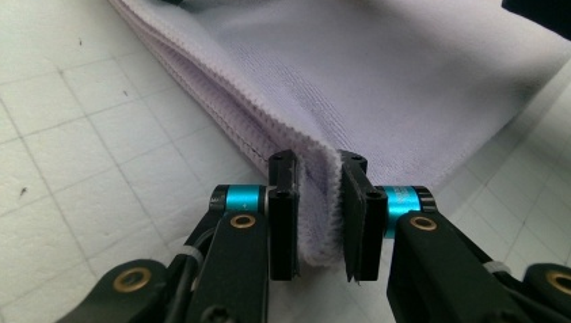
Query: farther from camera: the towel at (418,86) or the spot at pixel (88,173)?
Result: The towel at (418,86)
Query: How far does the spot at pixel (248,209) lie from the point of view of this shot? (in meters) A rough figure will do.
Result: 0.08 meters
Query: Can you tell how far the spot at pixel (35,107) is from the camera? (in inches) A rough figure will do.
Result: 4 inches
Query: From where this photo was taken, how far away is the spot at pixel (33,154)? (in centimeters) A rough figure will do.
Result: 9 centimeters
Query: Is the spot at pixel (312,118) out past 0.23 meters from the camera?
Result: Nope
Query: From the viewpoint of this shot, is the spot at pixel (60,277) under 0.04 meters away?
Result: Nope
